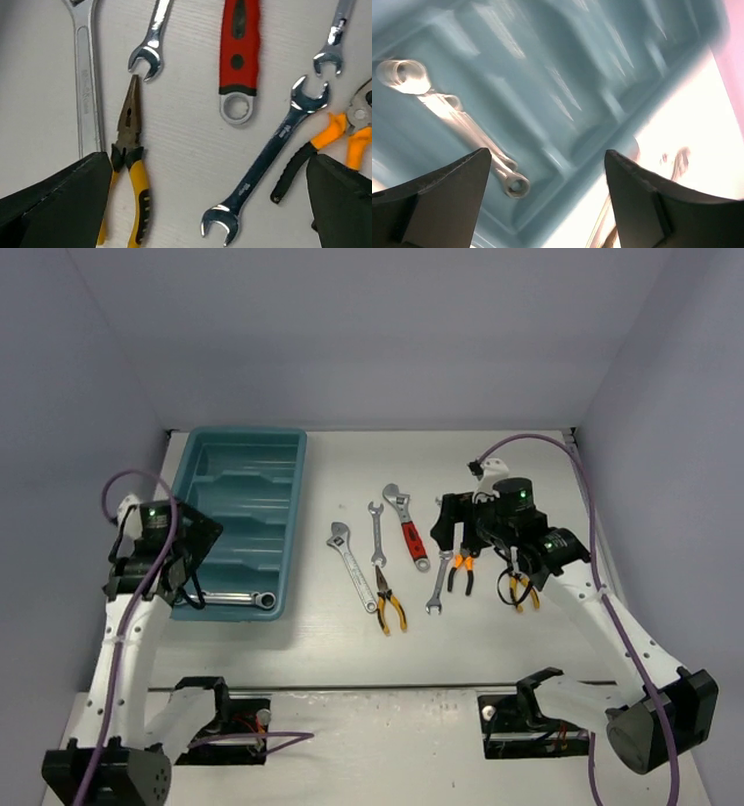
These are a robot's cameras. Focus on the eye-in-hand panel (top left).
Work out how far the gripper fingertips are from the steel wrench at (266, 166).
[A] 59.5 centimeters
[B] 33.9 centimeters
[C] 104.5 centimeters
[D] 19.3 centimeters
D
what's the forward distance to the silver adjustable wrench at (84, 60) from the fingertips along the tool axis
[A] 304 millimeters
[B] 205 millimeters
B
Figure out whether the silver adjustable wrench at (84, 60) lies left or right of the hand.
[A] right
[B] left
B
